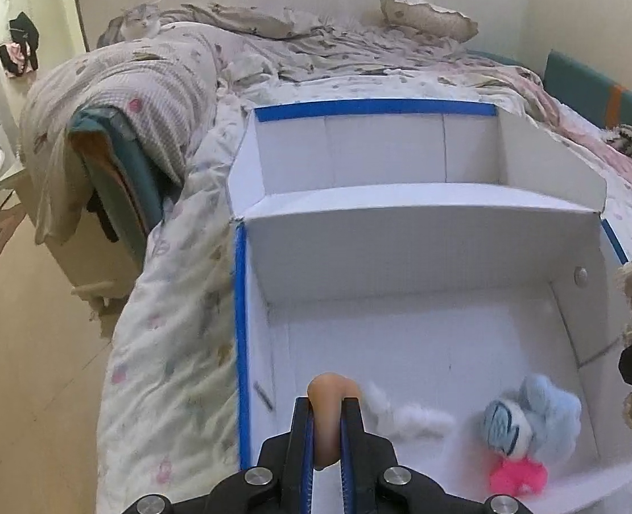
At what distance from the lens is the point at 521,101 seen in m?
0.863

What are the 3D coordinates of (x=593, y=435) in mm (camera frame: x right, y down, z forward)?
(286, 168, 240)

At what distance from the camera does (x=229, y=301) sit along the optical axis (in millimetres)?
383

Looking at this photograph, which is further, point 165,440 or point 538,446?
point 165,440

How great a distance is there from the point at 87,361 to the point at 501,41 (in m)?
2.234

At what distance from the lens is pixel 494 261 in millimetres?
312

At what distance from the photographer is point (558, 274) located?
13.11 inches

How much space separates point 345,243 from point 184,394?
206 mm

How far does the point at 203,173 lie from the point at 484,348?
45.8 cm

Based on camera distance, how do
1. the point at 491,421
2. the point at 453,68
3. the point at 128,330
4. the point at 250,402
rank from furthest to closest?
the point at 453,68
the point at 128,330
the point at 491,421
the point at 250,402

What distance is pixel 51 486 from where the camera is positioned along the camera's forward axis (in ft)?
2.012

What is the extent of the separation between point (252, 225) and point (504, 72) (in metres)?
1.099

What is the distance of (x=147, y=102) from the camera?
43.6cm

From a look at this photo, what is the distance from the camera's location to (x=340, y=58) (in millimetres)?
1184

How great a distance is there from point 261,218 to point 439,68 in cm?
122.7

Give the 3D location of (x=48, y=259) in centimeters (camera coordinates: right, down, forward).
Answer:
(-123.1, -4.6, 128.0)

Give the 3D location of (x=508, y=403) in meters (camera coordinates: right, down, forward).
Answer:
(0.162, 0.117, 0.242)

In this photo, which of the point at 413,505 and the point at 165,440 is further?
the point at 165,440

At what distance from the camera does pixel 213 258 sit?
42.9 centimetres

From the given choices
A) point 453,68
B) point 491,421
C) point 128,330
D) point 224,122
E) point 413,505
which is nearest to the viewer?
point 413,505

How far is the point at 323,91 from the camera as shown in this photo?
0.928 m

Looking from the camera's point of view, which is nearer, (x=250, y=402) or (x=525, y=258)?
(x=250, y=402)

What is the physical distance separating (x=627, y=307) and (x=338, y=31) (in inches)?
55.63
